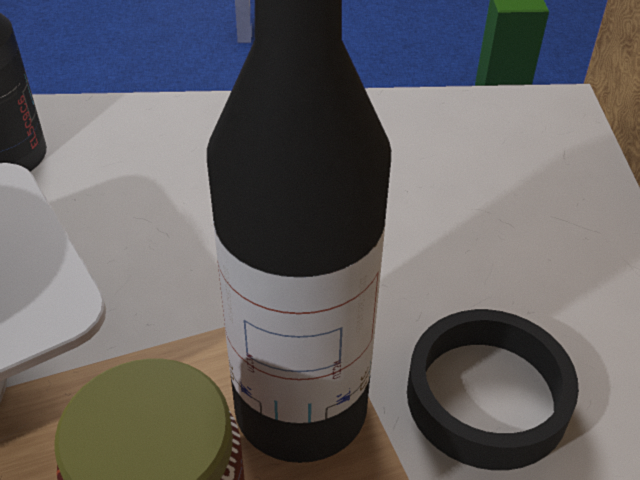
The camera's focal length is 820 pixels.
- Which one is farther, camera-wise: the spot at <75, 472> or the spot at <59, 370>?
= spot at <59, 370>
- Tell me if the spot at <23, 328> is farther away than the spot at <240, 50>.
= No
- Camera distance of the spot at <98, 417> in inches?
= 12.7
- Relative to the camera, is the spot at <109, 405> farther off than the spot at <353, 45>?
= No
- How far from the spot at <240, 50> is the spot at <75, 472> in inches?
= 85.8
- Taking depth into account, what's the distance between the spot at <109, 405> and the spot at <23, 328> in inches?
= 4.2
